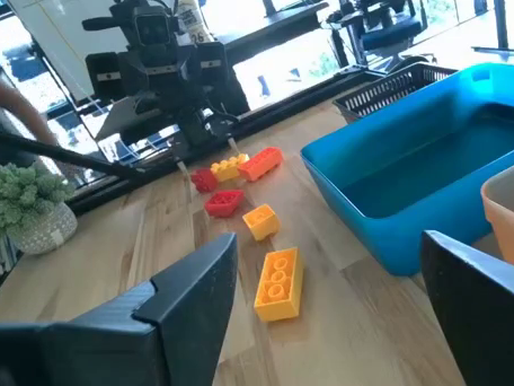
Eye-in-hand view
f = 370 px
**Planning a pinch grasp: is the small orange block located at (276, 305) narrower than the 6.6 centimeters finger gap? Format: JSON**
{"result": true}

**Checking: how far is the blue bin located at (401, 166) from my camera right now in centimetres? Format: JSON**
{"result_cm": 44.2}

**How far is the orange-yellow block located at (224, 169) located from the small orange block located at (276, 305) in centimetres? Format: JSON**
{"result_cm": 31.6}

